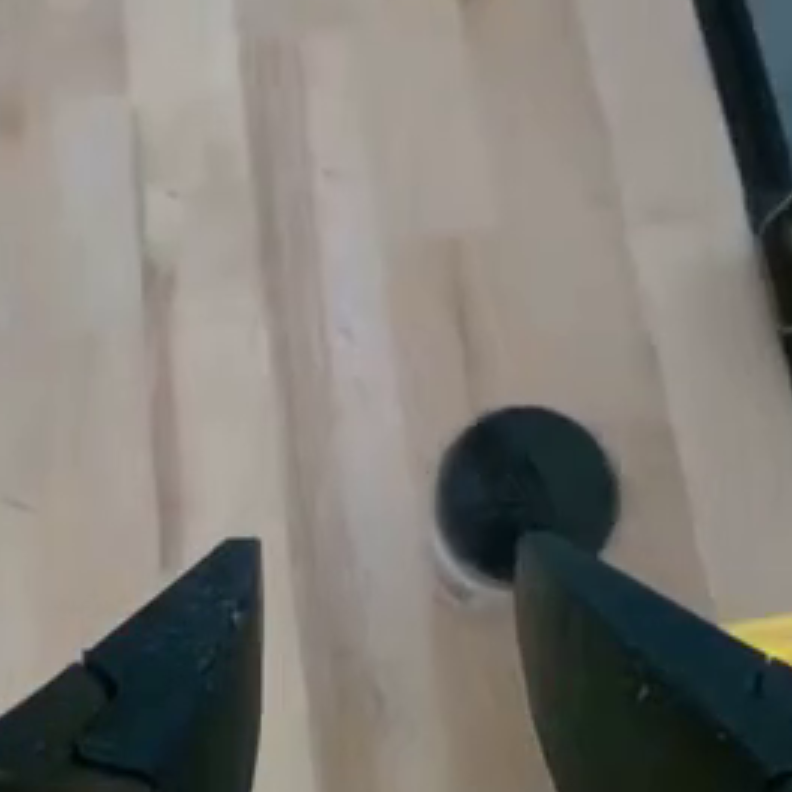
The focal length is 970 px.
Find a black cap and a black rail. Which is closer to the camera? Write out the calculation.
Black cap: at (529, 487), depth ≈ 23.6 cm
Black rail: at (736, 58), depth ≈ 38.2 cm
Depths: 23.6 < 38.2
Closer to the camera: black cap
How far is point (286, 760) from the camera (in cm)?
32.8
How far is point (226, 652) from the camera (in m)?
0.078
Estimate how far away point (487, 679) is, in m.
0.329
